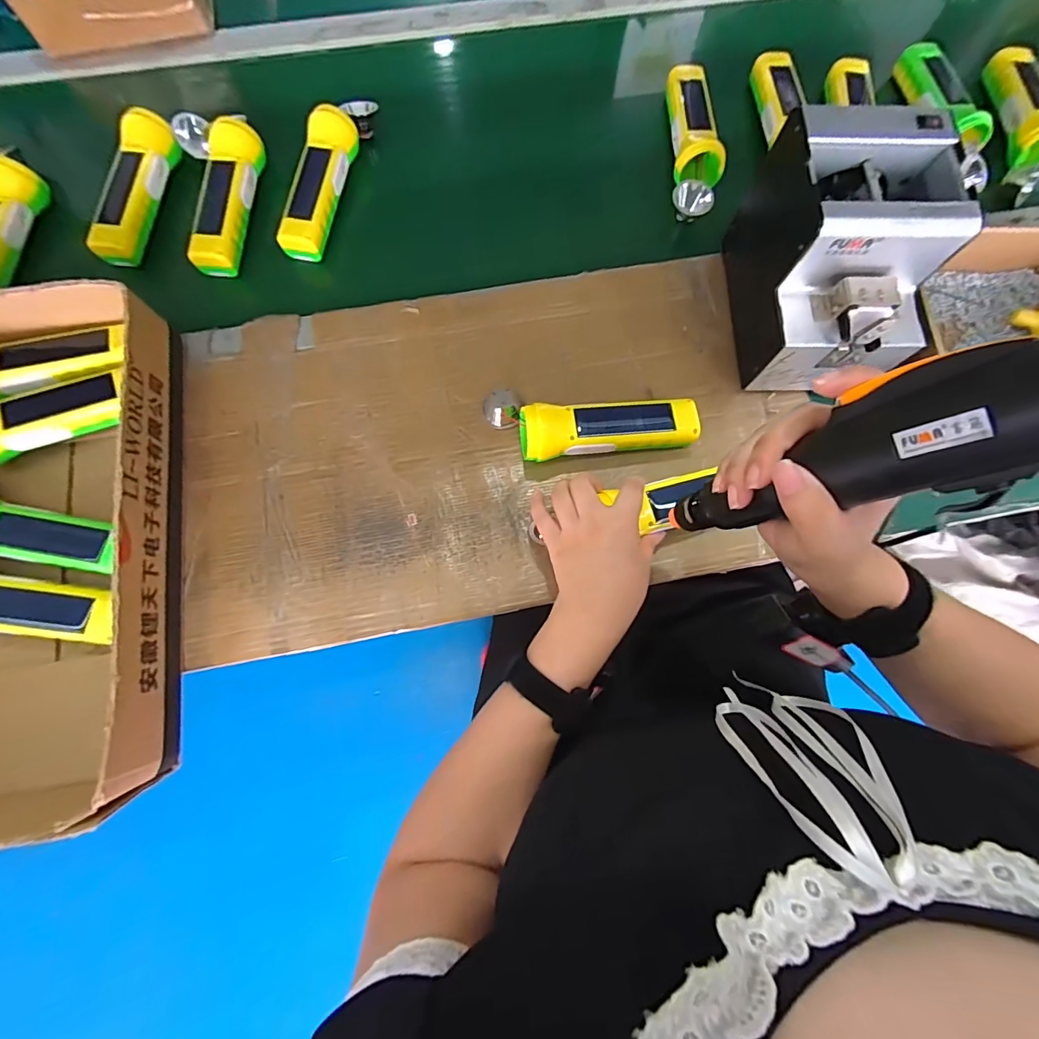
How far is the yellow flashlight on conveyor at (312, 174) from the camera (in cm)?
50.8
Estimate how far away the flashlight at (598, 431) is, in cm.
42.9
